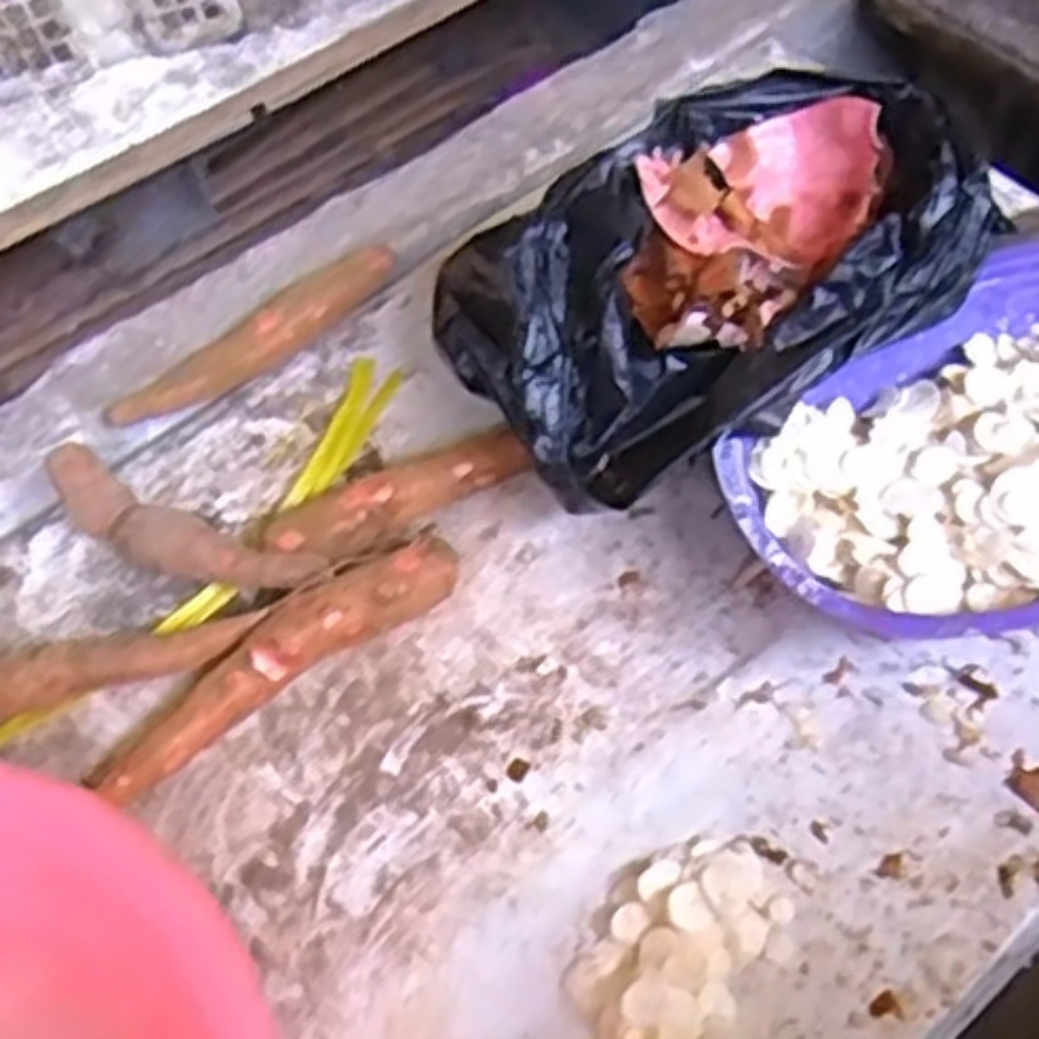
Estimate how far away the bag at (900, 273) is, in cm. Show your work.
Edges: (462, 386), (938, 101)
True size ≈ 30.5 cm
Size in pixels = √((938 − 462)² + (386 − 101)²) = 555 px
Focal length ≈ 1280 px
Depth = focal length × true size ÷ size in pixels = 1280 × 30.5 ÷ 555 = 70.3 cm
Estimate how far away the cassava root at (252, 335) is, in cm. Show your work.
Edges: (128, 425), (390, 249)
True size ≈ 19.6 cm
Size in pixels = √((390 − 128)² + (425 − 249)²) = 316 px
Depth = focal length × true size ÷ size in pixels = 1280 × 19.6 ÷ 316 = 79.4 cm
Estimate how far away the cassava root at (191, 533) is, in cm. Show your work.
Edges: (47, 458), (312, 580)
True size ≈ 16.3 cm
Size in pixels = √((312 − 47)² + (580 − 458)²) = 292 px
Depth = focal length × true size ÷ size in pixels = 1280 × 16.3 ÷ 292 = 71.5 cm
